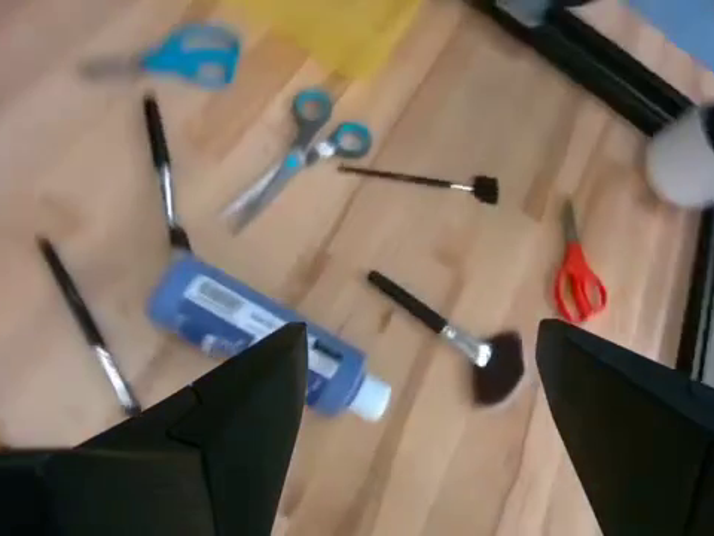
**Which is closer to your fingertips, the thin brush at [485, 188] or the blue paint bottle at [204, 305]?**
blue paint bottle

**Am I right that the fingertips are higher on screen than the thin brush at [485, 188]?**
no

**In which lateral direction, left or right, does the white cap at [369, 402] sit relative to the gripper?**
left

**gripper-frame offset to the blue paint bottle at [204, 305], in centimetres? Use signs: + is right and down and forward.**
-12.1, 6.9, 16.8

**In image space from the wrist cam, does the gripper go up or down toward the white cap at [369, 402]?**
down

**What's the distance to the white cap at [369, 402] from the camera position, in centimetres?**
32.3

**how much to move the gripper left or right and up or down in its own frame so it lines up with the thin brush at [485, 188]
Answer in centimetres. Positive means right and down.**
8.0, 3.5

